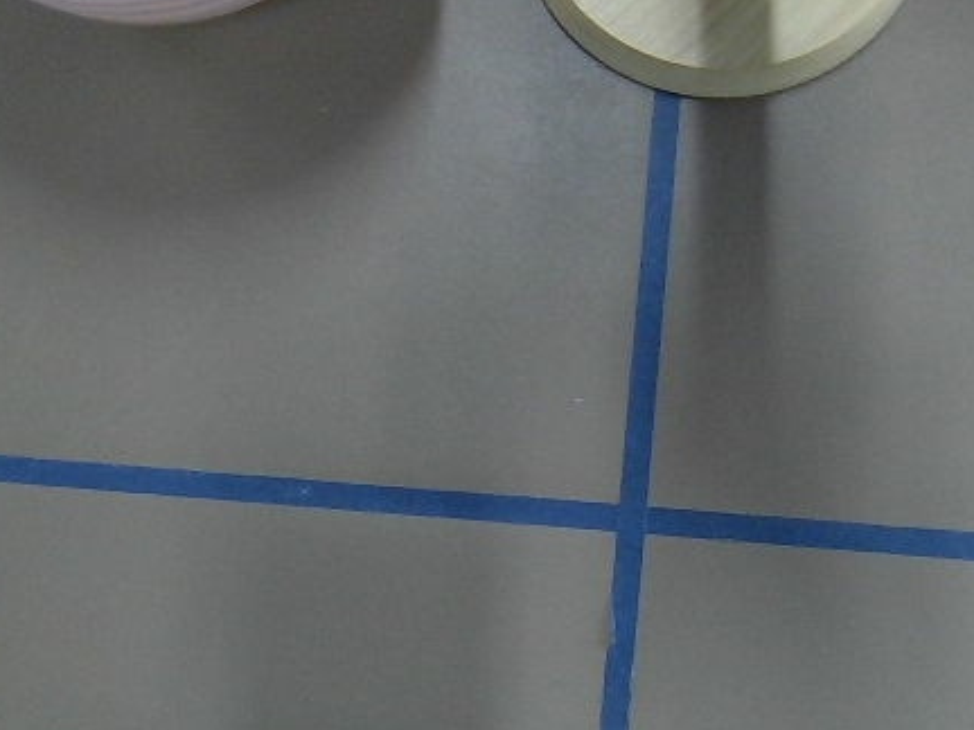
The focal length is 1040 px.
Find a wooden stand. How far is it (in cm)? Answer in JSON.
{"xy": [704, 21], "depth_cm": 37.6}
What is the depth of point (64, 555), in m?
0.382
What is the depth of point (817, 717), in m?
0.361
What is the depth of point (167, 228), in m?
0.392
